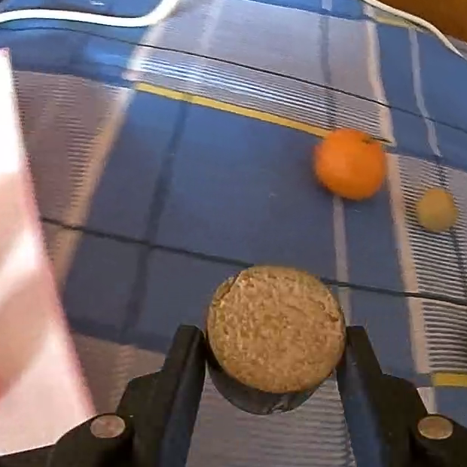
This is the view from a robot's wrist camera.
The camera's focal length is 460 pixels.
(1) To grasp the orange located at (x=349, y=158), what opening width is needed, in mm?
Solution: Around 38 mm, I'd say.
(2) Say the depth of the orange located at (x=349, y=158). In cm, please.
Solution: Depth: 23.8 cm.
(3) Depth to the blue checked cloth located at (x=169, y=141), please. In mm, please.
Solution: 245 mm or so.
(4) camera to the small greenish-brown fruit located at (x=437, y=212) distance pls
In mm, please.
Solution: Roughly 246 mm.
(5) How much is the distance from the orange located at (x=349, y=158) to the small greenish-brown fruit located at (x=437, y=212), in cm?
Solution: roughly 5.9 cm
